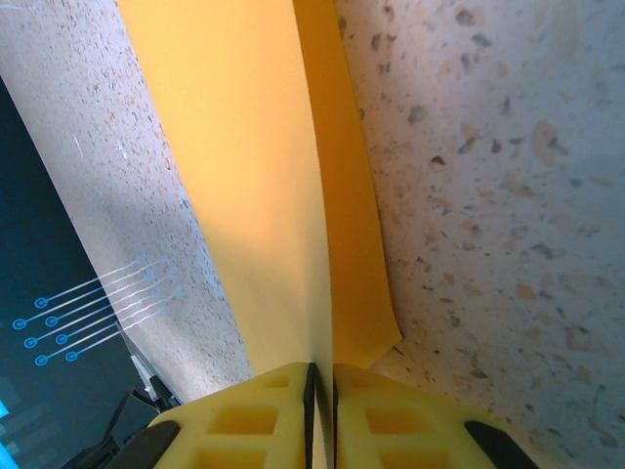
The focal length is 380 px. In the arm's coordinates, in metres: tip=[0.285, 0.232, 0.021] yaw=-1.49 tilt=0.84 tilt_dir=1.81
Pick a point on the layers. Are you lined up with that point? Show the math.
Layers: pixel (325, 411)
Where the gripper would land, going straight down: (362, 346)
Gap right in the picture: about 0.009 m (measured parallel to the ground, though from here the point appears left of the landing spot)
Gap up in the picture: about 0.003 m
Picture right, in the arm's axes = (cos(yaw), sin(yaw)) = (cos(-1.49), sin(-1.49)) = (0.081, -0.997)
Picture up, in the arm's axes = (-sin(yaw), cos(yaw)) = (0.997, 0.081)
Move = gap right * picture right + gap up * picture up = 0.009 * (0.081, -0.997) + 0.003 * (0.997, 0.081) = (0.004, -0.009) m
Target = tip + move = (0.285, 0.232) + (0.004, -0.009) = (0.289, 0.223) m
Length of the move = sqrt(0.004^2 + (-0.009)^2) = 0.010 m
Lined up (within 0.02 m)? 0.010 < 0.02, so yes
